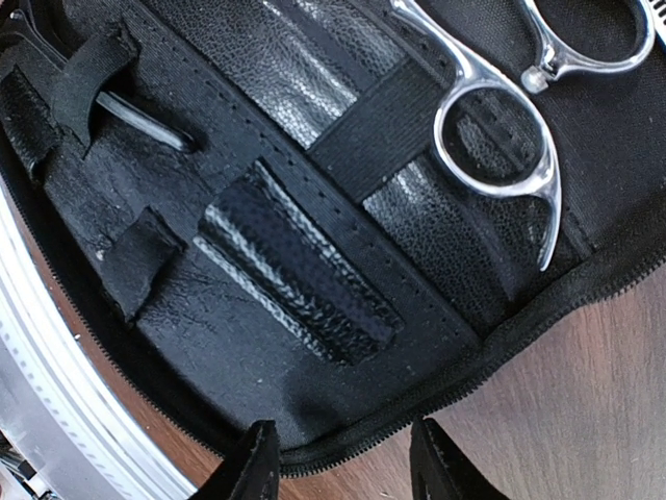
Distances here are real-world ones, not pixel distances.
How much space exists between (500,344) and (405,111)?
0.060 metres

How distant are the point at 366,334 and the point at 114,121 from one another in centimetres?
9.2

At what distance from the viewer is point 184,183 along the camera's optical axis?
8.6cm

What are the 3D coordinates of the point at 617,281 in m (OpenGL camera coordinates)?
(0.066, -0.008, -0.065)

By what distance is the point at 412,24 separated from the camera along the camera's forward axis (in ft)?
0.198

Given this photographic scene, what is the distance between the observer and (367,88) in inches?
2.68

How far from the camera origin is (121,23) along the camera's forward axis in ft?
0.246

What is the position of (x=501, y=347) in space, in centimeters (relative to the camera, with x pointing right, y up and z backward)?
(4.1, -2.5, -8.0)

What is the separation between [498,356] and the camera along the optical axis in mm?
81

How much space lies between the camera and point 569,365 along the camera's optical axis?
8.6cm

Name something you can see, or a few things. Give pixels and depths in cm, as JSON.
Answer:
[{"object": "pouch", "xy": [239, 344], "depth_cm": 9.9}]

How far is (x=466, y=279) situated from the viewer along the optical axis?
8.0 cm

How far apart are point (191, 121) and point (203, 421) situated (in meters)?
0.102

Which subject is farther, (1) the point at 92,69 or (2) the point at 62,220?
(2) the point at 62,220

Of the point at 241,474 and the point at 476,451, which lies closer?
the point at 241,474

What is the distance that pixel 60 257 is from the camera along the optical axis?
0.100m

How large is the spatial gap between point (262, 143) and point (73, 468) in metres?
0.380
